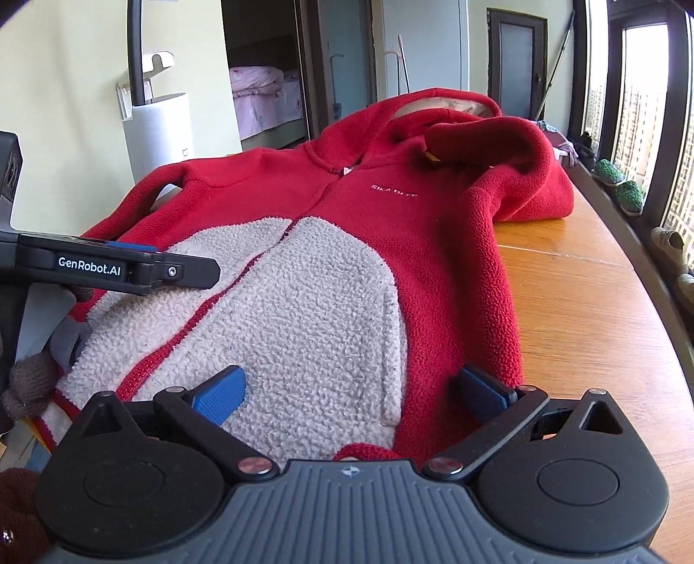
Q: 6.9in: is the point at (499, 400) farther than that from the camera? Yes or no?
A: no
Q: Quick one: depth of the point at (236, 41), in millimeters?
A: 1451mm
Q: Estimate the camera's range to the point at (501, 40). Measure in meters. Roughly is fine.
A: 1.57m
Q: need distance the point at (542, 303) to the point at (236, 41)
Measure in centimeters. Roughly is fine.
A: 217cm
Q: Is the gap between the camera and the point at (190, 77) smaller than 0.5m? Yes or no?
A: no
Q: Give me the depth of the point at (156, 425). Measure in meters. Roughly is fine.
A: 0.08m
